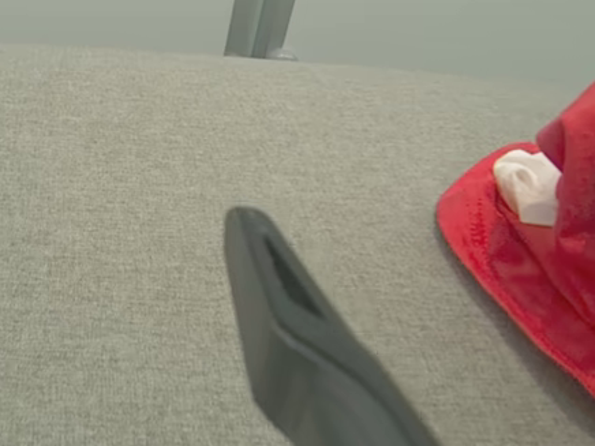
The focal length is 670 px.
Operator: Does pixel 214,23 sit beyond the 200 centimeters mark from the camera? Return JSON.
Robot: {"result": false}
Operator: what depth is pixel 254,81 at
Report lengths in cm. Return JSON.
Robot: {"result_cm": 40.6}
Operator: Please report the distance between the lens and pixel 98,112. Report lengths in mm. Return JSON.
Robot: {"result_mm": 323}
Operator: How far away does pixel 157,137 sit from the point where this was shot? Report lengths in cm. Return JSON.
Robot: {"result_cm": 31.5}
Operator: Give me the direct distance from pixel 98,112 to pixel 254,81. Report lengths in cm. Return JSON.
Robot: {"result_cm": 11.3}
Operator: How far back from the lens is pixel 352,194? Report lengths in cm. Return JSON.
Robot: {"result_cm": 31.4}
